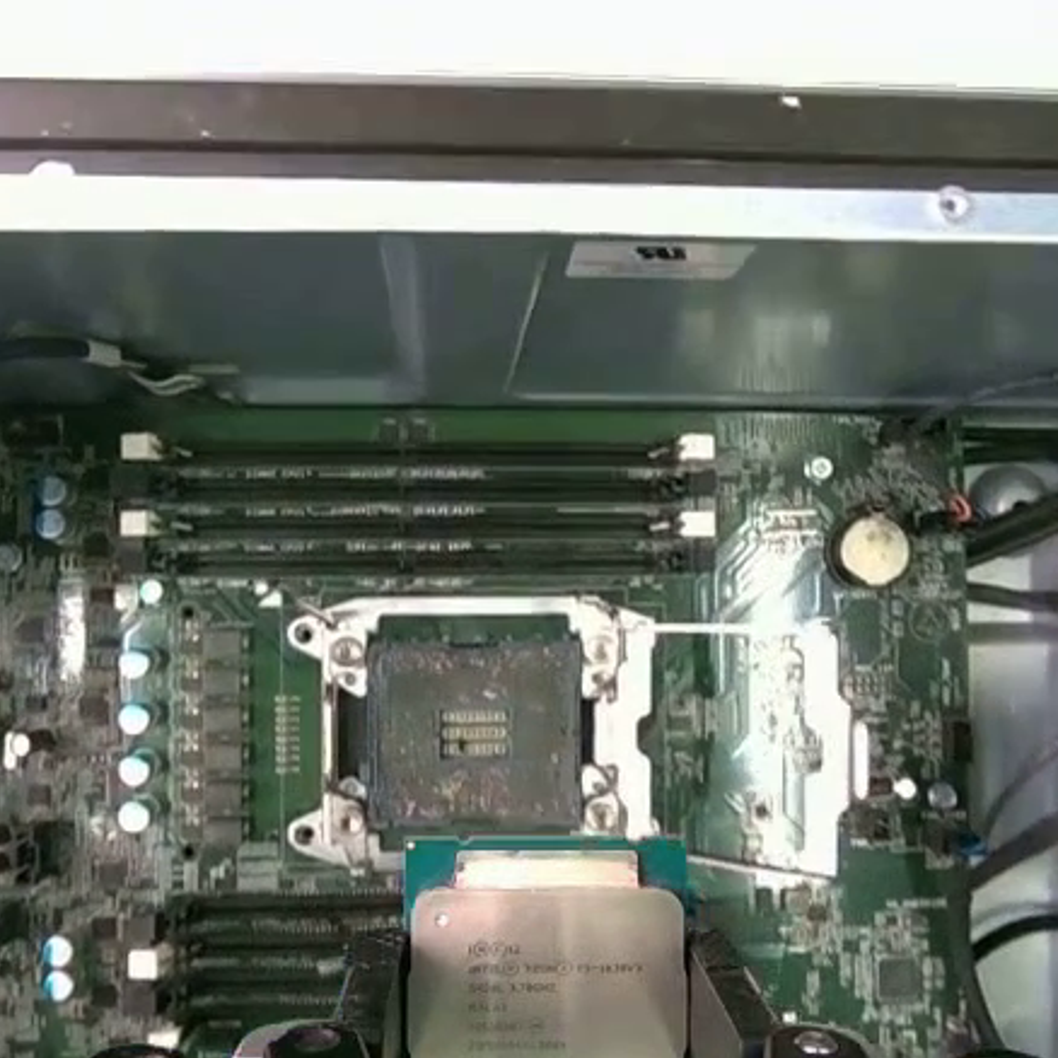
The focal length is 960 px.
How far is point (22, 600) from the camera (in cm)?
26.3
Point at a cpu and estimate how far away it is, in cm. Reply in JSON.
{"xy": [547, 1010], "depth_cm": 14.7}
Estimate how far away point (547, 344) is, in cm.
21.3
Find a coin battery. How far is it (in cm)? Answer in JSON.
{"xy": [873, 547], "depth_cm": 27.0}
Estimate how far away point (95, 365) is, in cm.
22.7
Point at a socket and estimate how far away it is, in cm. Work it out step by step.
Location: (472, 737)
Edges: (324, 733), (636, 733)
Size in the image = 636 - 324 = 312 px
Real size ≈ 8.5 cm
Depth = focal length × real size / size in the image = 960 × 8.5 / 312 = 26.2 cm
